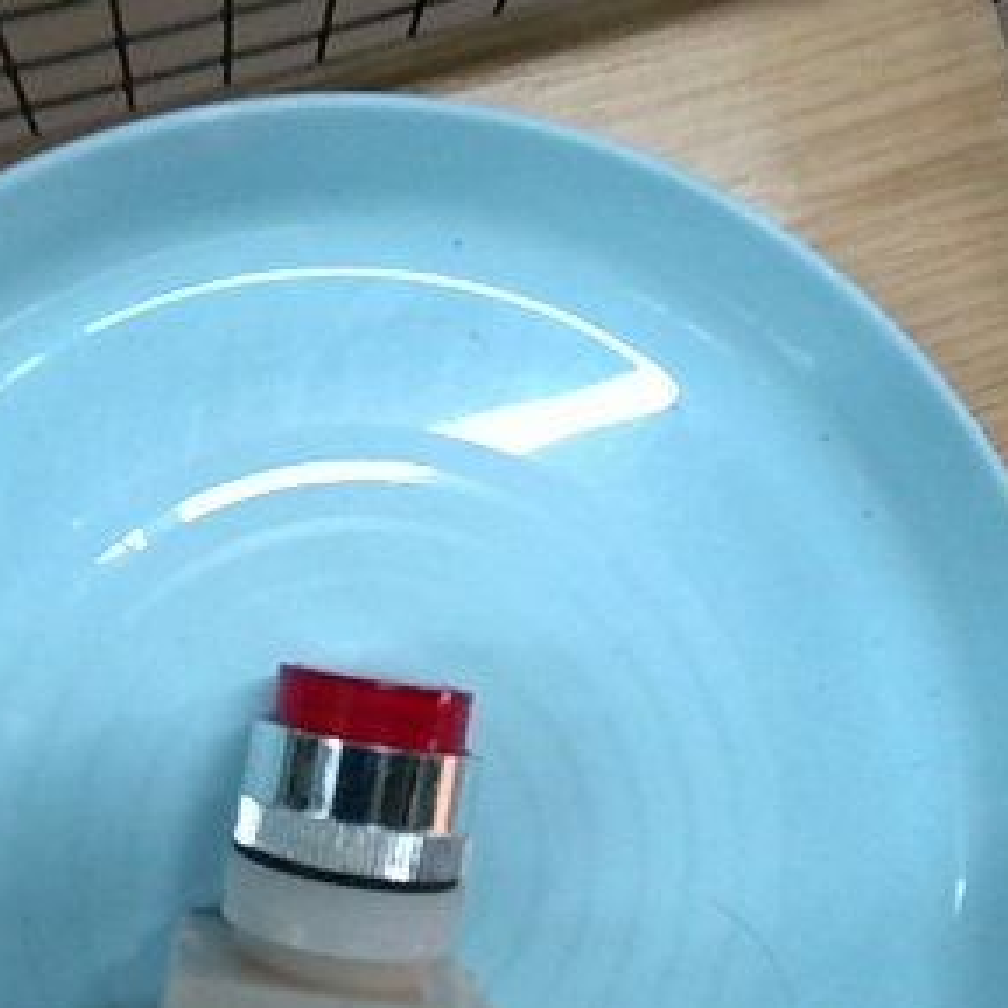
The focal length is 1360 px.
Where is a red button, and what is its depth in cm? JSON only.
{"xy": [334, 705], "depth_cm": 14.7}
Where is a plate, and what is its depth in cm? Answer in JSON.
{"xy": [397, 383], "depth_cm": 16.7}
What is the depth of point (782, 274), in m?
0.162
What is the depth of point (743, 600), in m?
0.175
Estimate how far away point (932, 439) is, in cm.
16.5
